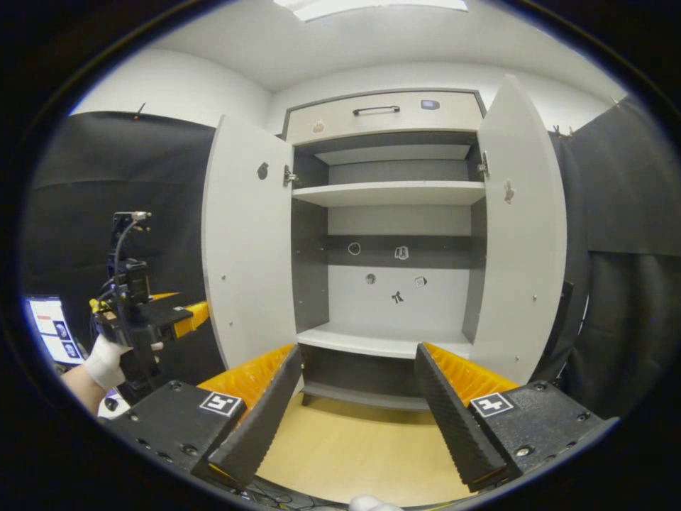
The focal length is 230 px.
Camera distance of the spot at pixel x=363, y=429?
roughly 18.5 inches

How far off is the spot at pixel x=211, y=248 from whoever took this picture?
roughly 13.8 inches

Report the point-to-point distance between the spot at pixel x=363, y=429 and the spot at pixel x=192, y=137.
roughly 65.1 inches

Ranking the spot at pixel x=352, y=392 and the spot at pixel x=169, y=258 by distance from the camera, which comes out farther?
the spot at pixel x=169, y=258

